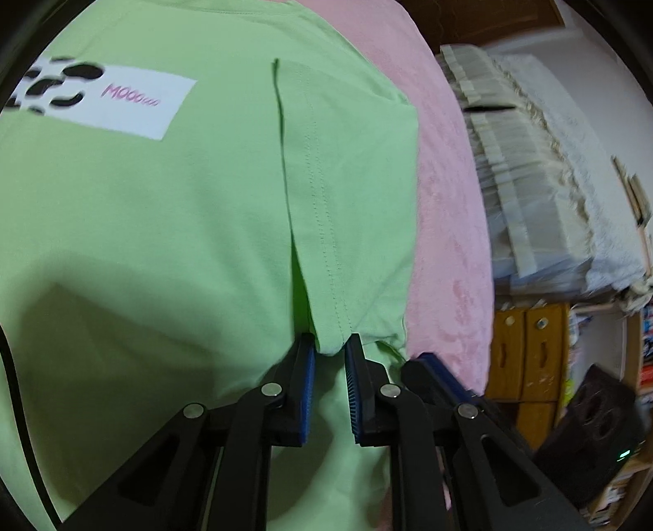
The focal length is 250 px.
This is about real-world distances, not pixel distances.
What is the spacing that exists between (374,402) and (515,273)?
0.966 meters

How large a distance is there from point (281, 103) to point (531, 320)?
1109mm

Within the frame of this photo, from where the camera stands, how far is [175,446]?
0.052m

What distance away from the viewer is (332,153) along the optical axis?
13.9 centimetres

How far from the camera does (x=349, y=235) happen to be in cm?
13.6

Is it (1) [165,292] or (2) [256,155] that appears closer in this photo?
(1) [165,292]

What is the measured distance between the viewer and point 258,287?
106 millimetres

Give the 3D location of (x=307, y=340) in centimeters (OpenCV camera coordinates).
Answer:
(-0.8, 3.3, 11.0)

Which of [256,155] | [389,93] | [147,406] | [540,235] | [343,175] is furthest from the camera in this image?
[540,235]

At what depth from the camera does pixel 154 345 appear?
0.081 meters

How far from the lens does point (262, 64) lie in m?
0.114

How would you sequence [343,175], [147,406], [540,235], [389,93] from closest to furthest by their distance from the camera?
[147,406], [343,175], [389,93], [540,235]

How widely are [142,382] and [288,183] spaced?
0.113m

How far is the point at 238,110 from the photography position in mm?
107

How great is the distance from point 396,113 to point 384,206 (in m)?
0.102

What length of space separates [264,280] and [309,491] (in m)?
0.123

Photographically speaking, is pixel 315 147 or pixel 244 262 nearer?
pixel 244 262

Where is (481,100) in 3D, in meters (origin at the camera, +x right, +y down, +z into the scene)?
(0.778, -0.845, 0.907)

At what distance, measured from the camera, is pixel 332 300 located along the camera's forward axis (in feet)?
0.393

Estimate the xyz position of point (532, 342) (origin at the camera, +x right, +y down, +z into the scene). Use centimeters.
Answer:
(83.0, 29.9, 74.0)

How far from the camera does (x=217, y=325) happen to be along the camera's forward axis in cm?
9.5

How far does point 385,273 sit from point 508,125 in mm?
1269
